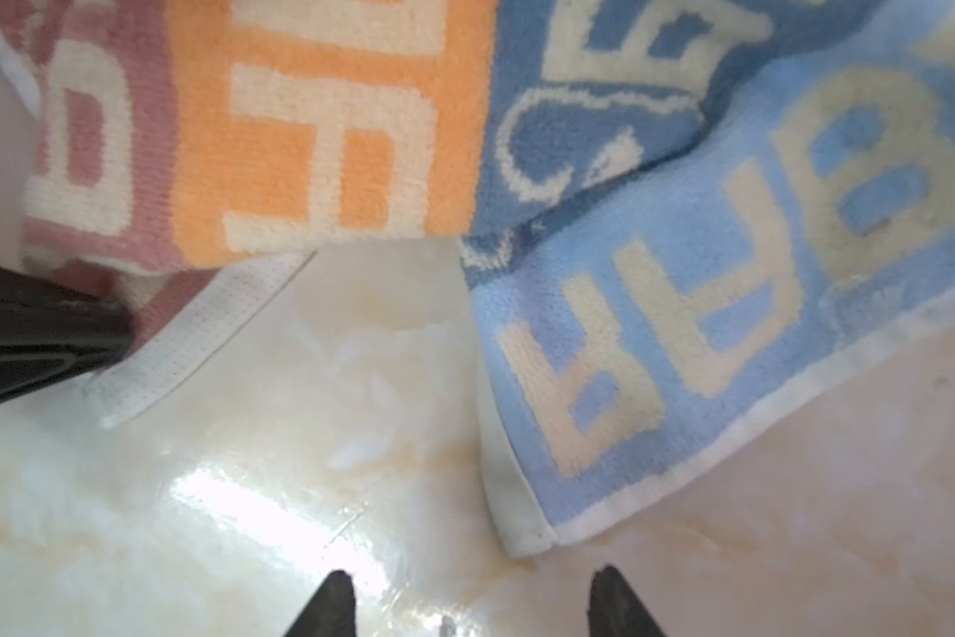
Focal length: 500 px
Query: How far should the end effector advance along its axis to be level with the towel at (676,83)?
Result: 57 mm
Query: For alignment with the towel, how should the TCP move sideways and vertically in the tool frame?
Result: Right by 47 mm / up by 80 mm
